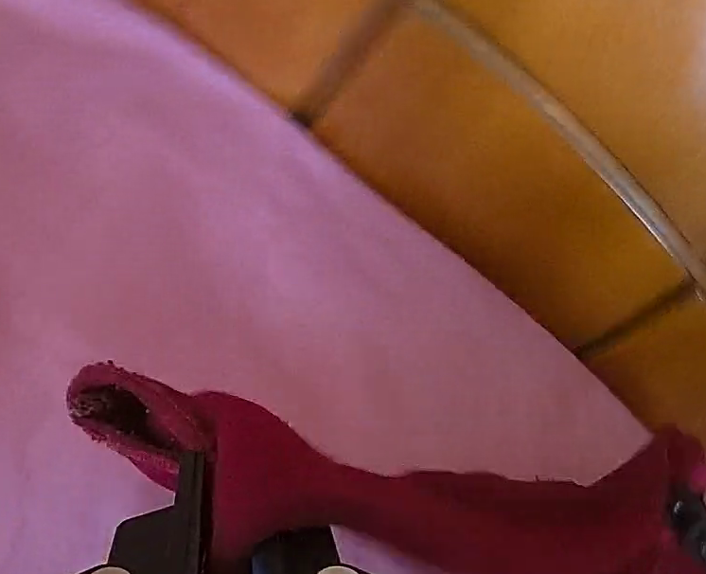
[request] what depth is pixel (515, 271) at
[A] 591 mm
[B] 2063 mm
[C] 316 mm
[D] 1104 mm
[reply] [A]
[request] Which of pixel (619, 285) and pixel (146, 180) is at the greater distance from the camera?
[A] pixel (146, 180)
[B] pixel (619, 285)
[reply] [B]
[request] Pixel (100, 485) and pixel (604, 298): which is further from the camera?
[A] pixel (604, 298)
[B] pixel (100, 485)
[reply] [A]
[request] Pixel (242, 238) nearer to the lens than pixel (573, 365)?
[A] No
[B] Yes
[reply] [B]
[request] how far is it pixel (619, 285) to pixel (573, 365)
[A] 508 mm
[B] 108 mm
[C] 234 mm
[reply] [B]
